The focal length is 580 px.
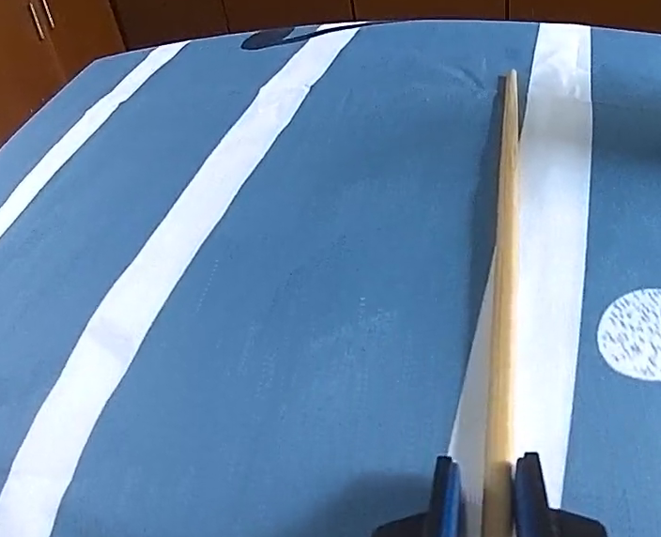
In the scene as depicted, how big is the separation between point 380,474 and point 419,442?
1.2 centimetres

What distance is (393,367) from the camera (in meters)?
0.151

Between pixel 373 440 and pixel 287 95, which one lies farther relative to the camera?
pixel 287 95

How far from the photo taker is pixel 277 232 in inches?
7.96

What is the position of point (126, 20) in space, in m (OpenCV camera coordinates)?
(-0.665, -0.754, 1.587)

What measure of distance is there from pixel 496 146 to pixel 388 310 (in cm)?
8.8

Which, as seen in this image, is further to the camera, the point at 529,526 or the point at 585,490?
the point at 585,490

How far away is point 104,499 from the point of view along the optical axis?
5.63 inches

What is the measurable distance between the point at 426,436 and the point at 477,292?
0.158 feet

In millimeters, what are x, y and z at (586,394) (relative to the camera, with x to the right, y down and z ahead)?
(63, 31, 130)

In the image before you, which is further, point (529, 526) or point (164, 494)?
point (164, 494)

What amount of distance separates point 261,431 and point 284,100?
0.177m

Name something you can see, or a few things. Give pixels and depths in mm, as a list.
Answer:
- striped tablecloth (208, 325): 179 mm

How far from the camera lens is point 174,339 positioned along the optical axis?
0.178 meters

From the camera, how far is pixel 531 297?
156 mm

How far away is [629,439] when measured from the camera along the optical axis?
11.8 centimetres

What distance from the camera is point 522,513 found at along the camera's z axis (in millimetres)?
93

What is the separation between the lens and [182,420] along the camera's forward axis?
0.156 metres
